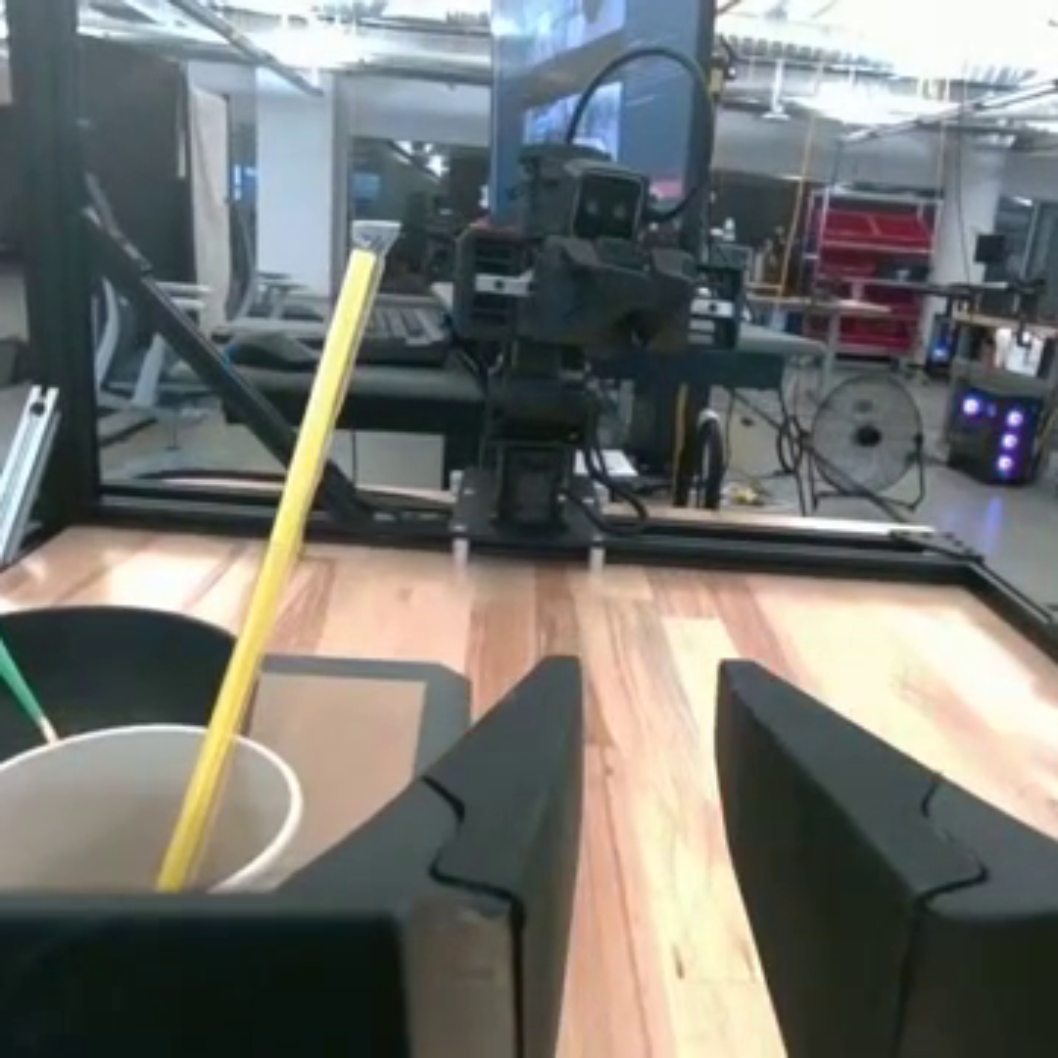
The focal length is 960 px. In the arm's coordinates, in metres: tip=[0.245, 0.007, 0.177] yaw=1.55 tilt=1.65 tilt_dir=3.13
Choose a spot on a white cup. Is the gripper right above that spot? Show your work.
White cup: pixel (60, 821)
Spot straight below the gripper: below the picture
Offset right in the picture ≈ -0.136 m
Offset up in the picture ≈ 0.119 m
Picture right, in the arm's axes = (cos(yaw), sin(yaw)) = (cos(1.55), sin(1.55)) = (0.021, 1.000)
Picture up, in the arm's axes = (-sin(yaw), cos(yaw)) = (-1.000, 0.021)
Move = offset right * picture right + offset up * picture up = -0.136 * (0.021, 1.000) + 0.119 * (-1.000, 0.021) = (-0.122, -0.134) m
Goal = tip + move = (0.245, 0.007) + (-0.122, -0.134) = (0.123, -0.127) m
Length of the move = sqrt((-0.122)^2 + (-0.134)^2) = 0.181 m
Lined up (within 0.02 m)? 0.181 >= 0.02, so no
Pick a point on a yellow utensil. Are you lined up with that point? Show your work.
Yellow utensil: pixel (177, 868)
Spot straight below the gripper: below the picture
Offset right in the picture ≈ -0.101 m
Offset up in the picture ≈ 0.113 m
Picture right, in the arm's axes = (cos(yaw), sin(yaw)) = (cos(1.55), sin(1.55)) = (0.021, 1.000)
Picture up, in the arm's axes = (-sin(yaw), cos(yaw)) = (-1.000, 0.021)
Move = offset right * picture right + offset up * picture up = -0.101 * (0.021, 1.000) + 0.113 * (-1.000, 0.021) = (-0.115, -0.099) m
Goal = tip + move = (0.245, 0.007) + (-0.115, -0.099) = (0.130, -0.092) m
Length of the move = sqrt((-0.115)^2 + (-0.099)^2) = 0.152 m
Lined up (within 0.02 m)? 0.152 >= 0.02, so no
